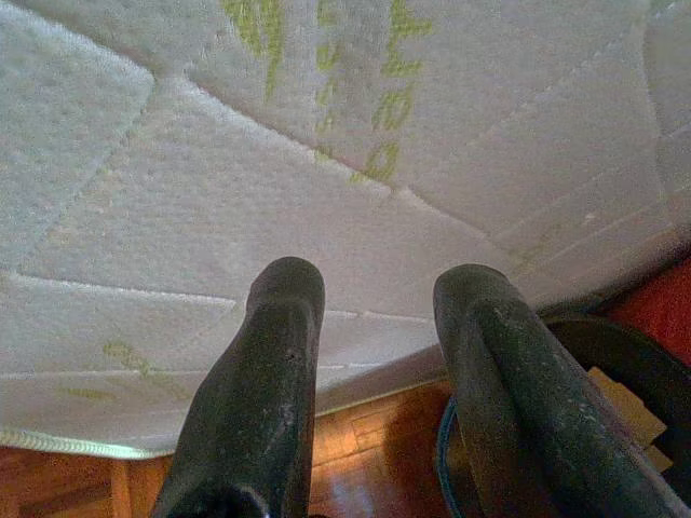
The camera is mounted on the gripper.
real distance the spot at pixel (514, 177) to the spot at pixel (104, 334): 21cm
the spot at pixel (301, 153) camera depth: 15cm
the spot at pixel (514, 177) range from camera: 20cm
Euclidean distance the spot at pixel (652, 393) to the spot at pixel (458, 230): 37cm
